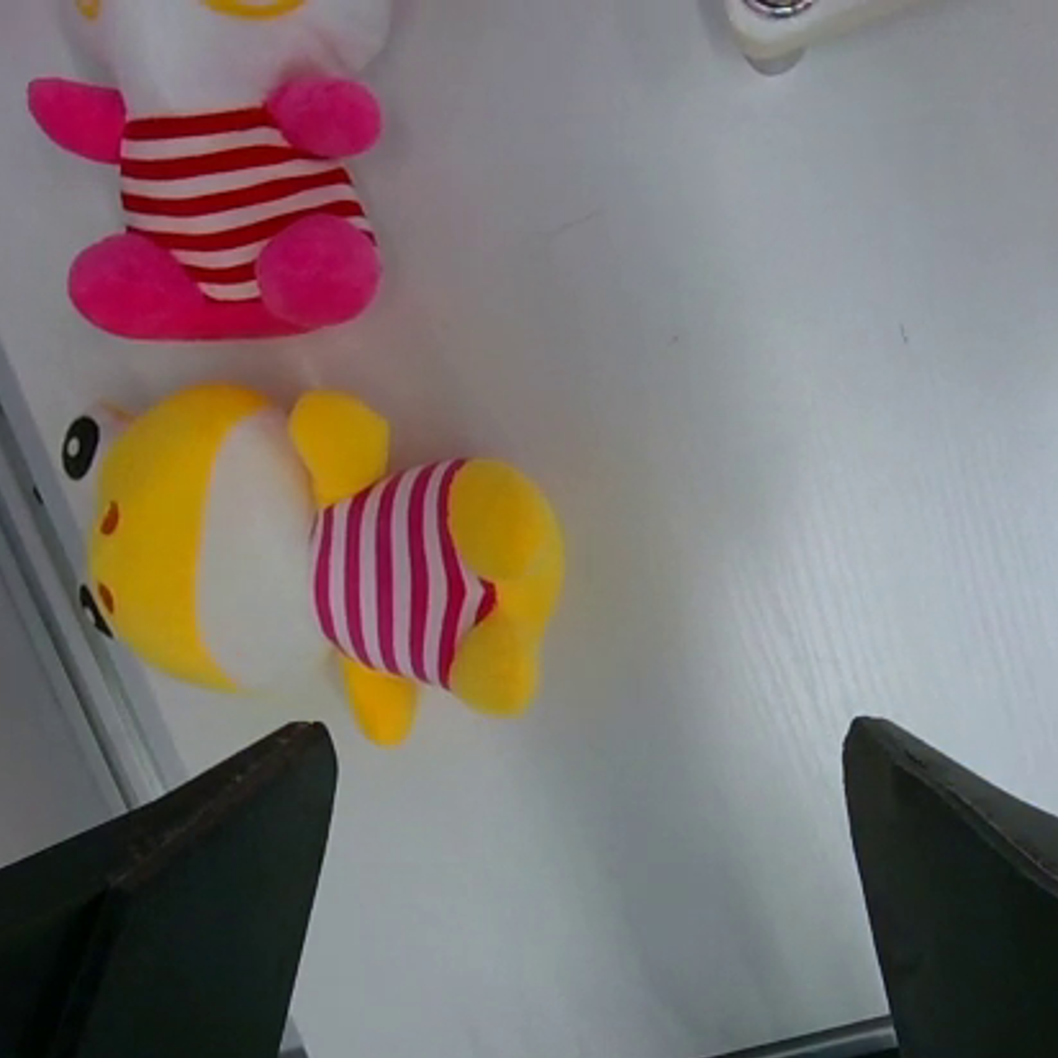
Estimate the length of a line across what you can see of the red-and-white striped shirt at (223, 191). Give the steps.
Actual size ≈ 6.2 cm
Endpoints: (149, 235), (298, 149)
Size in the image = √((298 - 149)² + (235 - 149)²) = 172 px
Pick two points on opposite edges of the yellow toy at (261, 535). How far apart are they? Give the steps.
Actual size ≈ 18.9 cm
Endpoints: (68, 473), (545, 628)
Size in the image = √((545 - 68)² + (628 - 473)²) = 502 px
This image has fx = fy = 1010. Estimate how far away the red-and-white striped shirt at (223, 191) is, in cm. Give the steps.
Depth = focal length · actual size / size in the image = 1010 · 6.2 / 172 = 36.4 cm
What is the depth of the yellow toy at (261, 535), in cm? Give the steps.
Depth = focal length · actual size / size in the image = 1010 · 18.9 / 502 = 38.0 cm
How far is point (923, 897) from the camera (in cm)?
11.4
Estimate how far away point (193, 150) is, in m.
0.327
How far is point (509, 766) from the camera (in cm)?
43.2
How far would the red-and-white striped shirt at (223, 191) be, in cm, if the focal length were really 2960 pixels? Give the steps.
Depth = focal length · actual size / size in the image = 2960 · 6.2 / 172 = 106.7 cm
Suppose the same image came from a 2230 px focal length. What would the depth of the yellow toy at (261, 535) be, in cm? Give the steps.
Depth = focal length · actual size / size in the image = 2230 · 18.9 / 502 = 84.0 cm
